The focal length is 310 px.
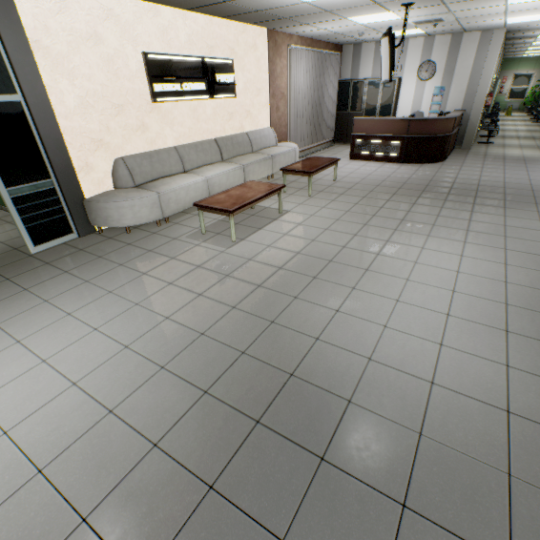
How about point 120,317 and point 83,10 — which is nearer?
point 120,317

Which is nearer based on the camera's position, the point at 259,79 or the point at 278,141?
the point at 259,79

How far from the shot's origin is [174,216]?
19.6 feet

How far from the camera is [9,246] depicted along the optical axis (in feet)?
16.3

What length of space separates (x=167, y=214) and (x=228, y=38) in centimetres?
445

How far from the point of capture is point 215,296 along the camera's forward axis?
3546 mm

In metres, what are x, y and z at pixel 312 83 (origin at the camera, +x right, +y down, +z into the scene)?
(1.39, -6.07, 10.28)

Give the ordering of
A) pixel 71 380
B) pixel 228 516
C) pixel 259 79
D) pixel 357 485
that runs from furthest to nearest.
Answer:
pixel 259 79 > pixel 71 380 > pixel 357 485 > pixel 228 516

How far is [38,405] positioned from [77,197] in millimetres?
3724

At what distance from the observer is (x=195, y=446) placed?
2002 mm

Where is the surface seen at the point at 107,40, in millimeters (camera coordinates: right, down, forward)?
(-2524, -3546, 4926)

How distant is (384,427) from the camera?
207cm

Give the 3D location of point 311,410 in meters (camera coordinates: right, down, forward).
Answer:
(0.31, 1.04, 2.20)

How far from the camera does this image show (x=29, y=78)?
419 cm

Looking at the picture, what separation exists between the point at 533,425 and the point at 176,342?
2863mm

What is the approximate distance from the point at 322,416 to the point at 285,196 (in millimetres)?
5422

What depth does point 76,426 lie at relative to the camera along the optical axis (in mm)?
2154

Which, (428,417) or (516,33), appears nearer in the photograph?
(428,417)

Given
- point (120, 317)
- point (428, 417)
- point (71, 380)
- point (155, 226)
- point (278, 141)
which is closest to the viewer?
point (428, 417)

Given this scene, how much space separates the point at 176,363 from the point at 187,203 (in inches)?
153

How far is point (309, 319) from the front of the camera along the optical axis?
312cm

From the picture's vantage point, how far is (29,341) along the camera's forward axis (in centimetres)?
298

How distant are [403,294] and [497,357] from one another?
3.54ft
